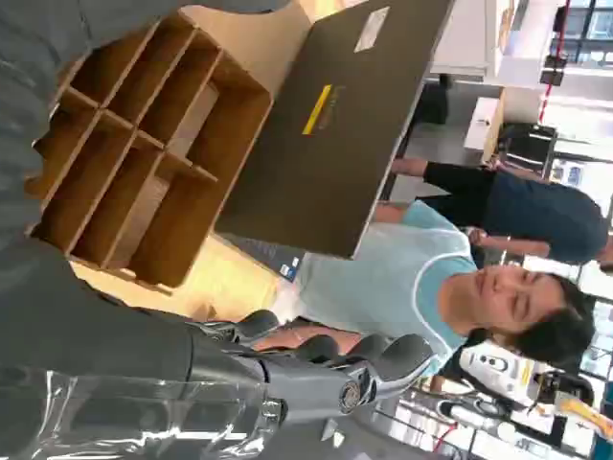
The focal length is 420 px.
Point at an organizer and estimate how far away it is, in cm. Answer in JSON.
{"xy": [160, 110], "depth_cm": 33.8}
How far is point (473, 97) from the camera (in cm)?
280.5
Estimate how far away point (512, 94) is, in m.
2.761
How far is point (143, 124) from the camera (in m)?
0.337
